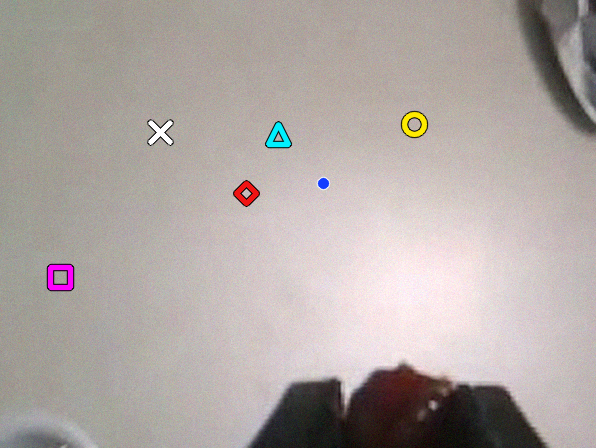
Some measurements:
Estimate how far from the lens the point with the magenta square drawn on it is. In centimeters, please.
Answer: 34.8 cm, roughly.
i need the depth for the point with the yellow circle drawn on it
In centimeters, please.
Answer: About 54.4 cm from the camera.
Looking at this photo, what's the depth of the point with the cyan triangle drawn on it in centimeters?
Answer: I'd say 45.2 cm.
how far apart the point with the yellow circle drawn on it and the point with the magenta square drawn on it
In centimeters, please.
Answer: Straight line: 26.0 cm.
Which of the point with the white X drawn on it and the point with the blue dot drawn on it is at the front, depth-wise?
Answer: The point with the white X drawn on it is closer to the camera.
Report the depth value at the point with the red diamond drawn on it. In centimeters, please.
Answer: 42.8 cm or so.
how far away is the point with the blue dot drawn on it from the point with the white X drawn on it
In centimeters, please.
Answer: The distance is about 10.2 cm.
